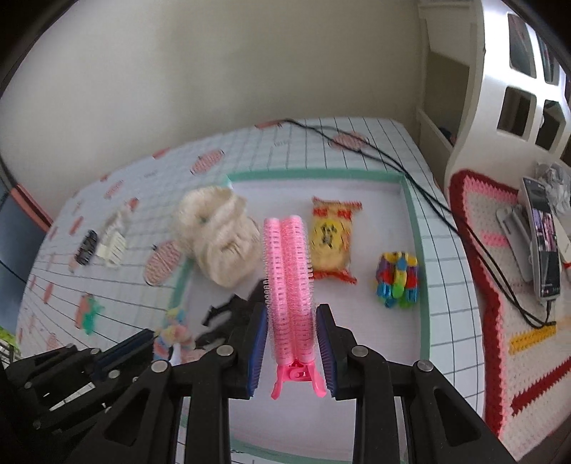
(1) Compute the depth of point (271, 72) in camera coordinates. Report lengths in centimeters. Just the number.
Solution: 36.7
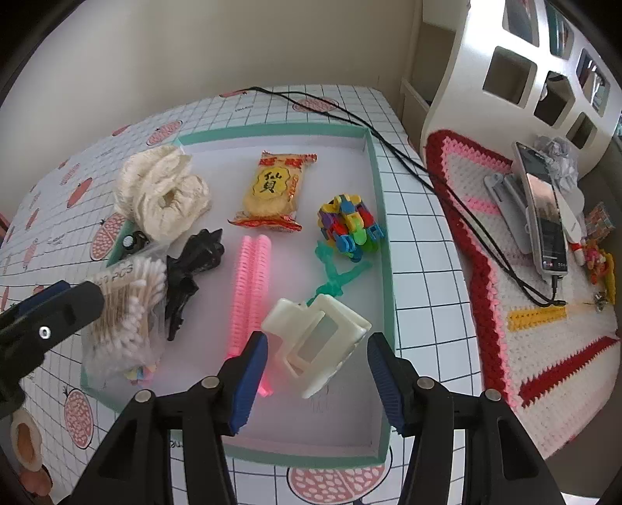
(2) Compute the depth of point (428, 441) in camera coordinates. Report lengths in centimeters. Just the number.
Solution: 4.8
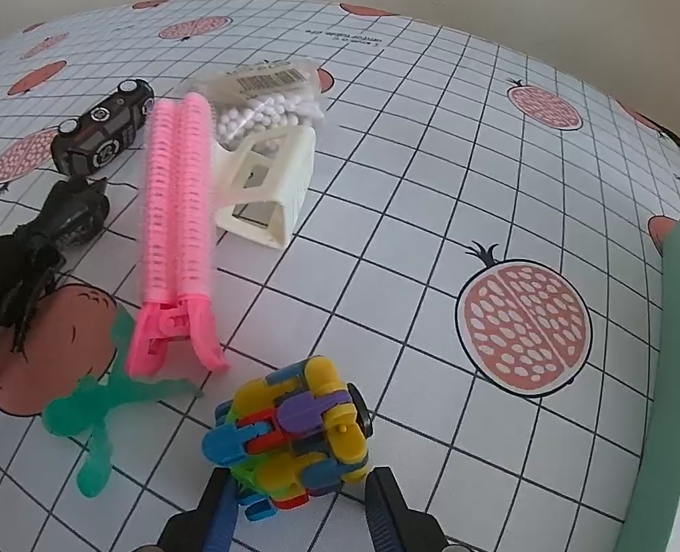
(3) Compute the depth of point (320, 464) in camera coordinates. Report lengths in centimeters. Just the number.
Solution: 9.4
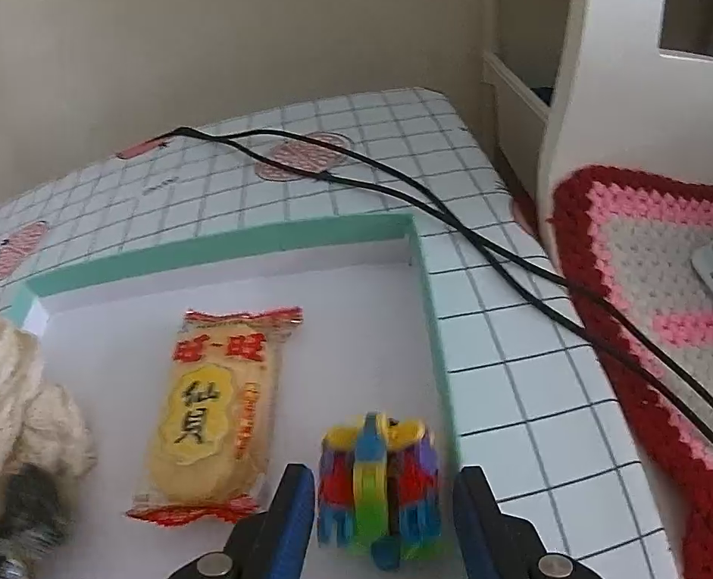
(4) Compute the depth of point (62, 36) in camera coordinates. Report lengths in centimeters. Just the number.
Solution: 37.2
